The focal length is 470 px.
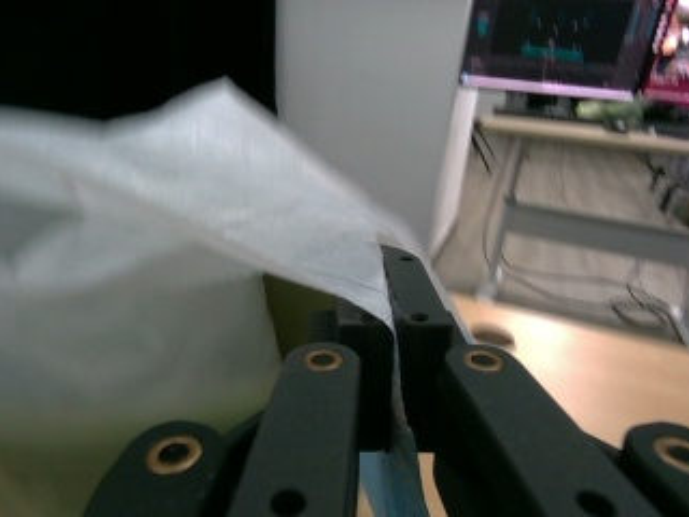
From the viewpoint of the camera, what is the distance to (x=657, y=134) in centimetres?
142.9

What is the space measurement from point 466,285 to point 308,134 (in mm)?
926

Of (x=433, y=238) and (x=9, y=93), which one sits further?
(x=433, y=238)

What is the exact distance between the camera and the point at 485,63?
1713mm

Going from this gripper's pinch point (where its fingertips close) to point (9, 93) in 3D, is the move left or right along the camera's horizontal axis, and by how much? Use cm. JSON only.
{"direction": "left", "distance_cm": 86.4}

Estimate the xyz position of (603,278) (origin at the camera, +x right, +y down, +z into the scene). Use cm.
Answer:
(119.8, 9.4, 218.4)

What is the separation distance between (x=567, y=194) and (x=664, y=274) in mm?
1309

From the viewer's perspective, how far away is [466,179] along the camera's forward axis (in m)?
3.64

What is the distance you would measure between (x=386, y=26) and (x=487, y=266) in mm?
1135

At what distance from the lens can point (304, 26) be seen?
1819 millimetres

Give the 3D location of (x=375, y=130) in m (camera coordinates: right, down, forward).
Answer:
(0.124, -0.512, 1.872)

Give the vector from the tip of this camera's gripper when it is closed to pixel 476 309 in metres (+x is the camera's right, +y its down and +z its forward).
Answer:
(0.161, 0.057, 0.482)

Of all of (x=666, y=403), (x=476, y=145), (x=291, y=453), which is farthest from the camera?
(x=476, y=145)

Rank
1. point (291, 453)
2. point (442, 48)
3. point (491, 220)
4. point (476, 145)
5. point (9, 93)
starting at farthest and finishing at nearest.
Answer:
point (476, 145), point (491, 220), point (442, 48), point (9, 93), point (291, 453)

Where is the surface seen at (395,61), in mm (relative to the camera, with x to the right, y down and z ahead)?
(190, -740, 1758)

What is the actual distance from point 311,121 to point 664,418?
1729 millimetres

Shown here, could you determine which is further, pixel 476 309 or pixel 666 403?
pixel 476 309

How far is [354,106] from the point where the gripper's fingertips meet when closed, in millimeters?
1856

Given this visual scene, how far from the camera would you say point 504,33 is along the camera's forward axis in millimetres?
1662

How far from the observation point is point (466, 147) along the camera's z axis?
2.36 m

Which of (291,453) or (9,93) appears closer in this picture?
(291,453)

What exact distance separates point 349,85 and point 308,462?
6.308 feet

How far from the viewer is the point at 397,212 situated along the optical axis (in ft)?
6.44

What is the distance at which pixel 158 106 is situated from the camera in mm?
1515

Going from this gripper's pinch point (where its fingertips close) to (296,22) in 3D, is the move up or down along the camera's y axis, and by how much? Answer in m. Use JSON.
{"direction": "up", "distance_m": 0.932}

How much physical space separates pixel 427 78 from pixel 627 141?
72.4cm

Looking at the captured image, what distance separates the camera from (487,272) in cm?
199.3
